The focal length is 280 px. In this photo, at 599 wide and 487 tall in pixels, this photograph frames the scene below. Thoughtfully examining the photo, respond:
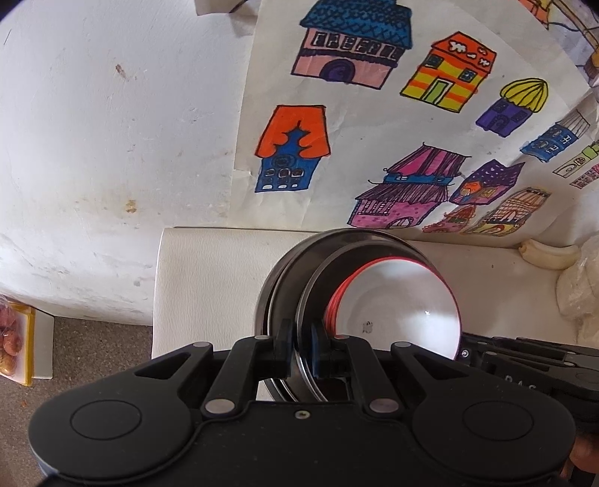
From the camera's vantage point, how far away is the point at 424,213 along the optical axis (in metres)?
0.236

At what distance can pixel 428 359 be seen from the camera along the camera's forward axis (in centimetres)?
8.3

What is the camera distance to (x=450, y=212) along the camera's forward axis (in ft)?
0.747

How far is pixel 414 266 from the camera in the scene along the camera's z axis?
0.541ft

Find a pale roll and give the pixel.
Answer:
(546,254)

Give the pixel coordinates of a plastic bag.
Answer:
(579, 292)

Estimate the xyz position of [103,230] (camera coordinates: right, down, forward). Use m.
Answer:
(-0.189, -0.026, 0.217)

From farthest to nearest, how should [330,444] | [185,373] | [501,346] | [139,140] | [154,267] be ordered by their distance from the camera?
[154,267], [501,346], [139,140], [185,373], [330,444]

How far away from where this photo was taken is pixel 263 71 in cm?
10.3

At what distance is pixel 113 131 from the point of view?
121 mm

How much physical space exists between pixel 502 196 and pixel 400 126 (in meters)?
0.149

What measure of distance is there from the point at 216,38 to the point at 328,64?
0.165 ft

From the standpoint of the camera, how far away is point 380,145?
15.5 cm

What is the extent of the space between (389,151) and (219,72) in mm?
109

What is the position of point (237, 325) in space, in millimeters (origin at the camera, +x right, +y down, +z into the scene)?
(-49, 52, 207)

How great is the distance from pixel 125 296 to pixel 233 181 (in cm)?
38.7

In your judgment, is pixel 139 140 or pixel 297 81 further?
pixel 139 140

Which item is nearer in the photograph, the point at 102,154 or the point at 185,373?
the point at 185,373

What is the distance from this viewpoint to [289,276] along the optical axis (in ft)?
0.572
